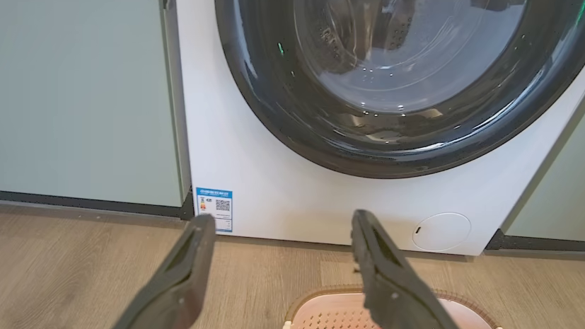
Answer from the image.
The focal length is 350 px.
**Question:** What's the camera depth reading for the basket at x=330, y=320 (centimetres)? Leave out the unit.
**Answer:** 50.2

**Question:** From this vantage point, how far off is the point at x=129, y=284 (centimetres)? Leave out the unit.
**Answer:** 62.3

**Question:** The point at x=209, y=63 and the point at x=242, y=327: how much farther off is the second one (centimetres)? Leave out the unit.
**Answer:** 7.8

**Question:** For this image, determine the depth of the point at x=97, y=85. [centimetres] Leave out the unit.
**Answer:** 52.6

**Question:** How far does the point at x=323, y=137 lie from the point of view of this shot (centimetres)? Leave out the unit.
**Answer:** 52.9

